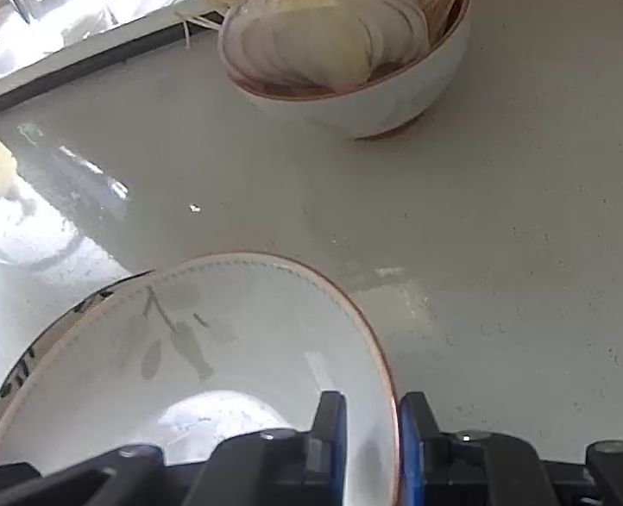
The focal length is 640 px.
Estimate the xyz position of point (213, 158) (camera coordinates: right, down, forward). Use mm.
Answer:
(-54, -52, 344)

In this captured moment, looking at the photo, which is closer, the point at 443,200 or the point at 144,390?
the point at 144,390

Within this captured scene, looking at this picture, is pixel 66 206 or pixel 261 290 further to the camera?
pixel 66 206

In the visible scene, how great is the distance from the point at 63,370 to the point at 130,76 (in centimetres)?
25.4

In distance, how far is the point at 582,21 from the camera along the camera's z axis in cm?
30.3

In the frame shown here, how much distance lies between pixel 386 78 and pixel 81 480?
19.2cm

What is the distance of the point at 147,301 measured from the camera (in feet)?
0.725

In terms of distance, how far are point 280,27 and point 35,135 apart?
0.876 ft

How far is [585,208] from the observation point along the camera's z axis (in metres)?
0.252

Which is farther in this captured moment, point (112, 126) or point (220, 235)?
point (112, 126)

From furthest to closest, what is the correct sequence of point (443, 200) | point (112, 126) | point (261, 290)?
point (112, 126) → point (443, 200) → point (261, 290)

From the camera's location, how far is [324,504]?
3.77 inches

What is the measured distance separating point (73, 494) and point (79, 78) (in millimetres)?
417

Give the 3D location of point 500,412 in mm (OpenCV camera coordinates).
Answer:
(69, 60, 225)

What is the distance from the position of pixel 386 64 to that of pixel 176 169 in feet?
0.505

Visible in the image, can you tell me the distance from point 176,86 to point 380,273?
0.198 m

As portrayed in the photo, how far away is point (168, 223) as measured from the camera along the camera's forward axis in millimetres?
332

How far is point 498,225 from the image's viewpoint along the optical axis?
26.3 cm

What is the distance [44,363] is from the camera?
8.74 inches

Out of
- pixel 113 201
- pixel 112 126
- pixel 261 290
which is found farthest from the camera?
pixel 112 126

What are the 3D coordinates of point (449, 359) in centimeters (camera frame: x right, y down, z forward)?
(5.3, 4.1, 24.3)

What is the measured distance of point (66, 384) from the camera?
221 millimetres

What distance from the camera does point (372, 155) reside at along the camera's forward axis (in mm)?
306
